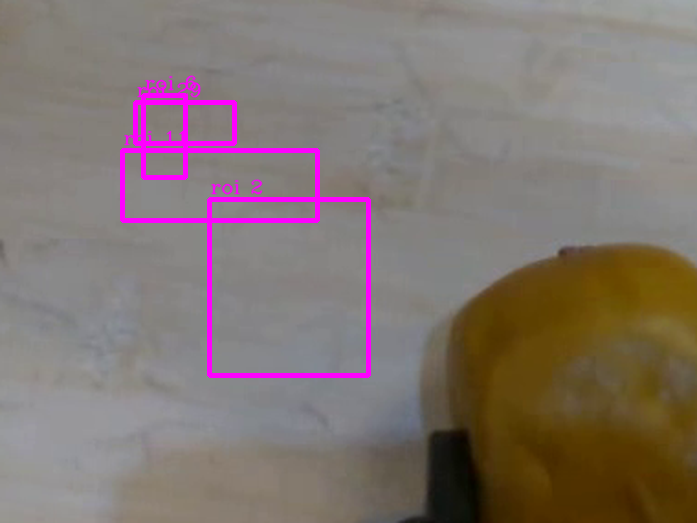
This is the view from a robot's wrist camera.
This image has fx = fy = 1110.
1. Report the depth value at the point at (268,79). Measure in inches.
Maybe 9.6 inches.
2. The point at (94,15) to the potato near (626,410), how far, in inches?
That's roughly 6.0 inches.
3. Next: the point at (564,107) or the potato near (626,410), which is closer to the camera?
The potato near (626,410), it seems.
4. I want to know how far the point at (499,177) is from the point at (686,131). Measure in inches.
About 1.6 inches.
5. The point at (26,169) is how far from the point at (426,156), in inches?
About 3.4 inches, straight-line.
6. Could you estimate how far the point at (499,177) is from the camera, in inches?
9.3 inches, roughly.
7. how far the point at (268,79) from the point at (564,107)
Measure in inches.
Around 2.5 inches.
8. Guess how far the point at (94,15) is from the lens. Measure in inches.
I'd say 9.9 inches.
